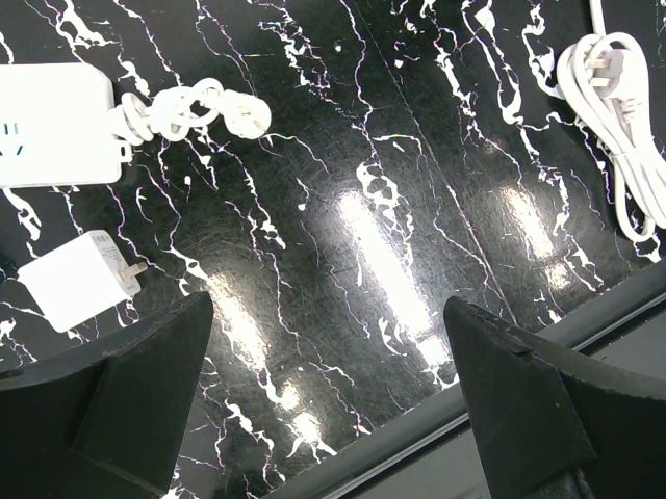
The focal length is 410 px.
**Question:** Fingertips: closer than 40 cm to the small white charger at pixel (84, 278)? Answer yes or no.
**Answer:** yes

